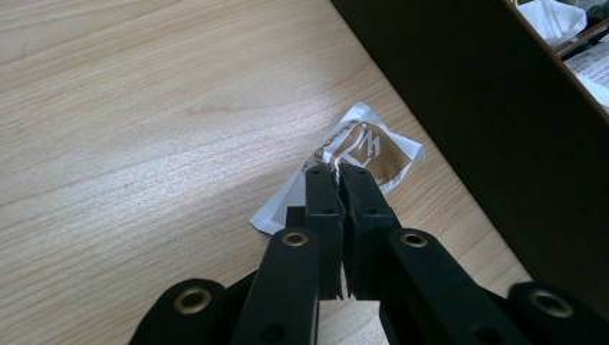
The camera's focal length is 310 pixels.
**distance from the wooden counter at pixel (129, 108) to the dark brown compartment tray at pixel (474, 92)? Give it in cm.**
13.4 centimeters

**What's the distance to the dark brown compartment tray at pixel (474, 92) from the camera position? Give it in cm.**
11.4 centimeters

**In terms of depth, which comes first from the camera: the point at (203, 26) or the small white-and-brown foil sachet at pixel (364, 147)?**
the small white-and-brown foil sachet at pixel (364, 147)

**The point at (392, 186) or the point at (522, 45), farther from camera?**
the point at (392, 186)

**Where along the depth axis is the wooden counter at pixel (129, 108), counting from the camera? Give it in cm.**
12.6 centimeters

